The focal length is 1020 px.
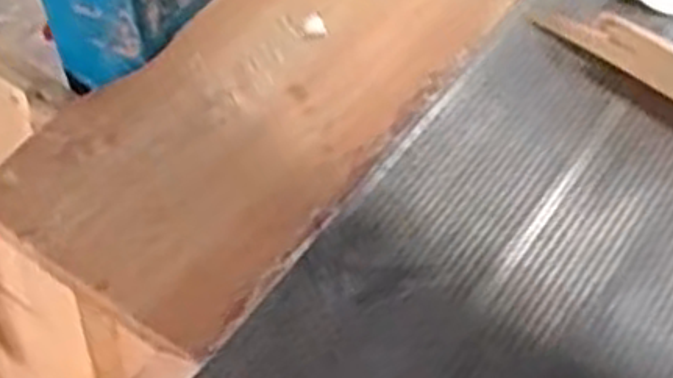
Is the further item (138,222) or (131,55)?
(131,55)

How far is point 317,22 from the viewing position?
72.4 centimetres

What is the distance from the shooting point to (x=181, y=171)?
0.653m

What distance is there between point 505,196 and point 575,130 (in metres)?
0.076

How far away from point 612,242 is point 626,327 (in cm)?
5.6

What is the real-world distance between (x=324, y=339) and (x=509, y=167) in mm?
173

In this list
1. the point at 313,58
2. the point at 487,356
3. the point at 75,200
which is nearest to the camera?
the point at 487,356

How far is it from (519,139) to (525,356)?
15.8 centimetres

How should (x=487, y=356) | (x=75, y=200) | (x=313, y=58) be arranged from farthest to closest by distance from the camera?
(x=313, y=58) → (x=75, y=200) → (x=487, y=356)

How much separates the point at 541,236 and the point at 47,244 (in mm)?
301

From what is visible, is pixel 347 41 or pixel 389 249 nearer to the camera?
pixel 389 249

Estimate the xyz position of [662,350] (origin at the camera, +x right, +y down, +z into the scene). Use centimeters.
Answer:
(18.8, 9.3, 59.0)

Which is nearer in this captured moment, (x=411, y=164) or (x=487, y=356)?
(x=487, y=356)

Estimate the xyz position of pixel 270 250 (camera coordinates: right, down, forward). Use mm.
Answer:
(-40, 37, 624)

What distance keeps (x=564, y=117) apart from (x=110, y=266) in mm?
312

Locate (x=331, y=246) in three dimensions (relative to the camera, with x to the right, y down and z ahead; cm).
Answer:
(-0.3, 3.4, 62.5)

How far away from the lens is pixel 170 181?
64.8cm

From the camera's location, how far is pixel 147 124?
672 mm

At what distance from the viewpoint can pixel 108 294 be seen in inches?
23.86

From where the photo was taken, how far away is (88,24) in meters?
0.707

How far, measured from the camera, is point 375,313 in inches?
23.60

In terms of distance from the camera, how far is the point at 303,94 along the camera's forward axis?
0.689 metres

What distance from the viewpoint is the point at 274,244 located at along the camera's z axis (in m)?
0.626
